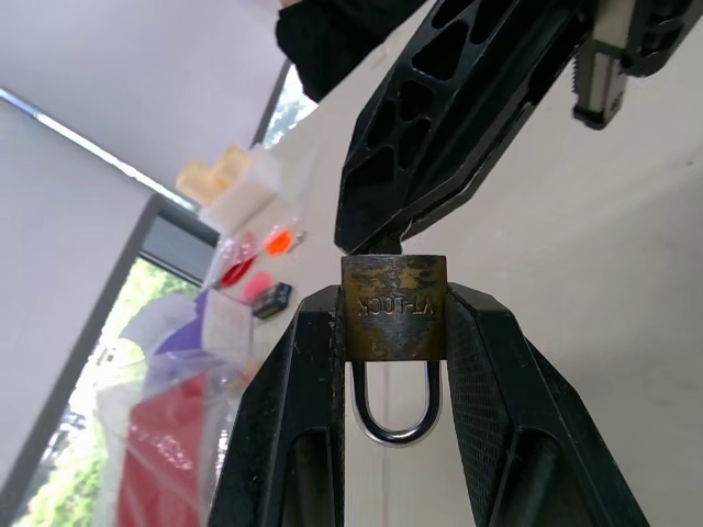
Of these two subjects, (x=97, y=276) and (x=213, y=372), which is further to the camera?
(x=97, y=276)

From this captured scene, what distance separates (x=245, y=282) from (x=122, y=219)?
0.56 metres

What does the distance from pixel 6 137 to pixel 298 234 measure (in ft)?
2.38

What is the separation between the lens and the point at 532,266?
24.2 centimetres

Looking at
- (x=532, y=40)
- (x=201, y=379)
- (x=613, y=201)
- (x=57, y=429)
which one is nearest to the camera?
(x=532, y=40)

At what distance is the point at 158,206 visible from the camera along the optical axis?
1044mm

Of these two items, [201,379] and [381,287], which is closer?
[381,287]

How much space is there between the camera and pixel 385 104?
0.10 m

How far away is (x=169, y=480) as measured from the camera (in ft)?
0.96

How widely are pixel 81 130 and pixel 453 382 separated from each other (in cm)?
109.5

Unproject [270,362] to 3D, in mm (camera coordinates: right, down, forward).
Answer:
(-14, 16, 73)

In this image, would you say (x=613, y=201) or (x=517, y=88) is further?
(x=613, y=201)

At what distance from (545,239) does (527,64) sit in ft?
0.58

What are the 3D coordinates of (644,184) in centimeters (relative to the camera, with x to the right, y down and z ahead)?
(15.0, -4.2, 22.0)

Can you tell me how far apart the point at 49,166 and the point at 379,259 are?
3.337 feet

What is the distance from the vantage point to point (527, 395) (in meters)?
0.06

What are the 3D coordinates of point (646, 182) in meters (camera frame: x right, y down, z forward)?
(0.151, -0.043, 0.220)

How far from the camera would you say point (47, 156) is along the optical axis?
879mm

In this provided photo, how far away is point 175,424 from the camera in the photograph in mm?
315

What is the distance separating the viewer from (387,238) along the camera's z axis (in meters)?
0.11

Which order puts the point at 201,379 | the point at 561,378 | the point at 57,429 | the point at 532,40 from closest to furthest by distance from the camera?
1. the point at 561,378
2. the point at 532,40
3. the point at 201,379
4. the point at 57,429

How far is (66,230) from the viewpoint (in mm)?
847

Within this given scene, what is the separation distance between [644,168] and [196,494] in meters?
0.33
